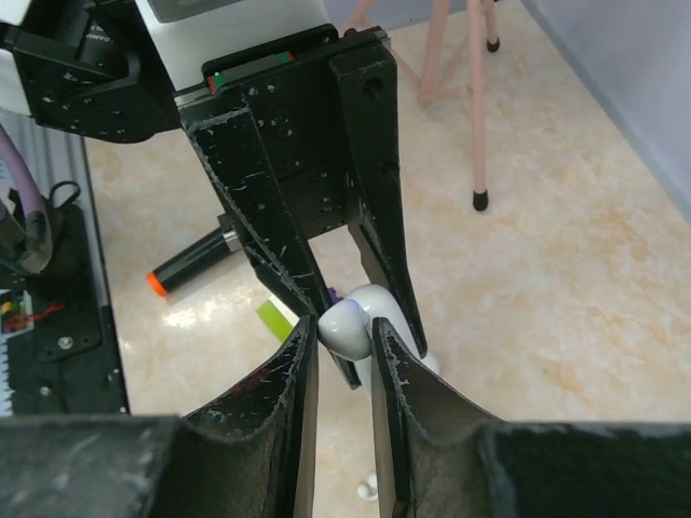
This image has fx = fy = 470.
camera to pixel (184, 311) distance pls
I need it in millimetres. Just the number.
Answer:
552
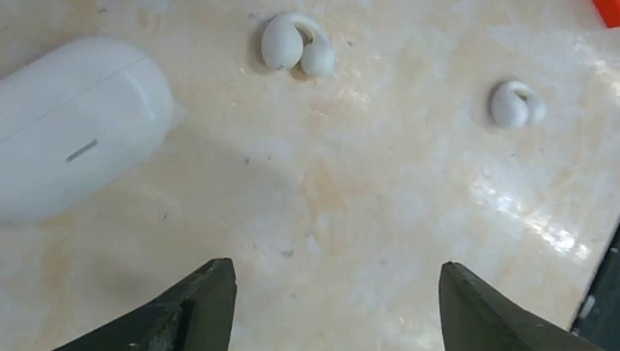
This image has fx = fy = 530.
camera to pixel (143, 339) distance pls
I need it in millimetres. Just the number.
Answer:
89
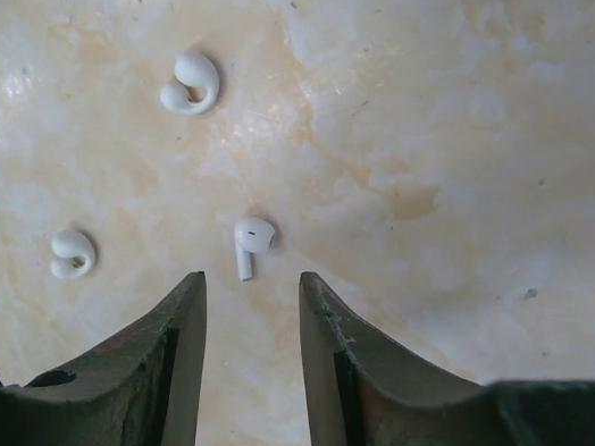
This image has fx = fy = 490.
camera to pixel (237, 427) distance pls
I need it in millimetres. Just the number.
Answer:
254
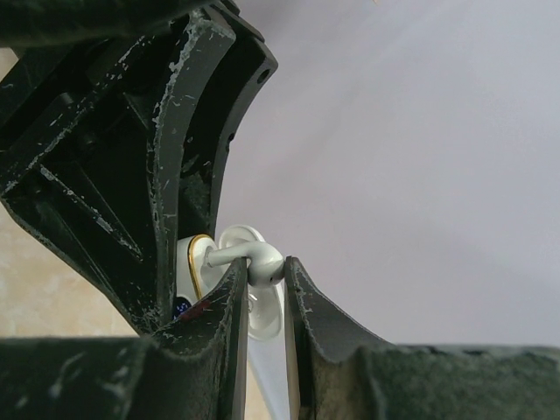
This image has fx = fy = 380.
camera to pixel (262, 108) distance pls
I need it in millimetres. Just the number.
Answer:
676
